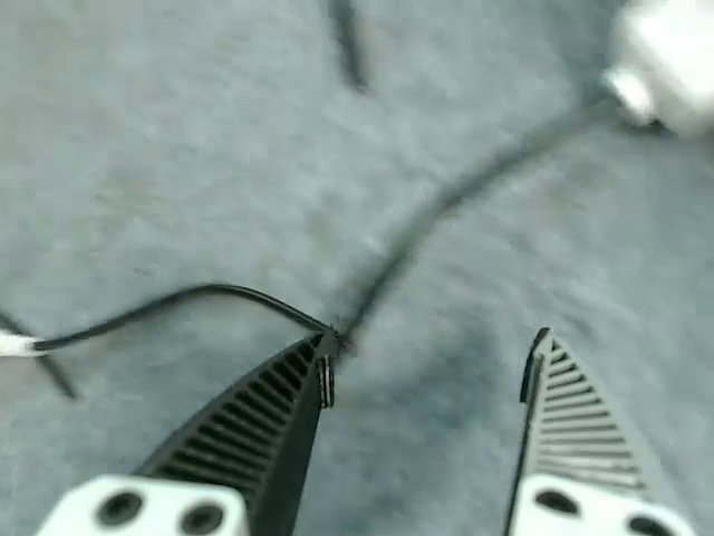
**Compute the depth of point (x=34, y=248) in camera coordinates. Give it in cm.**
20.3

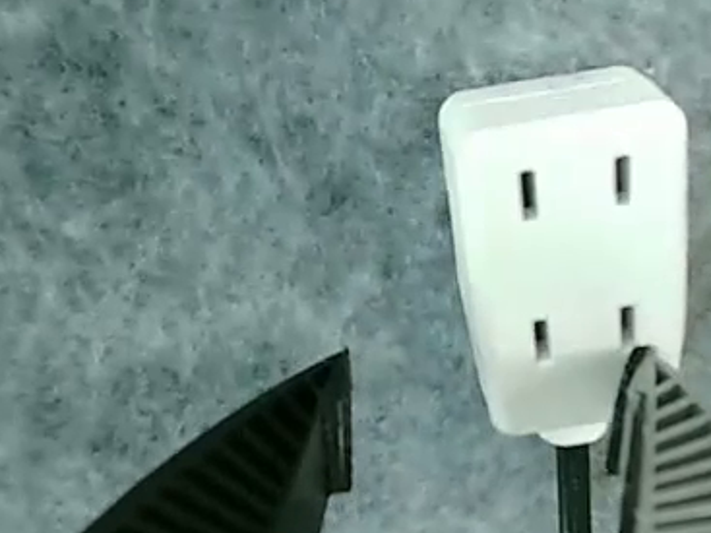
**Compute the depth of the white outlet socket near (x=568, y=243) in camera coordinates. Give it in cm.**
11.3

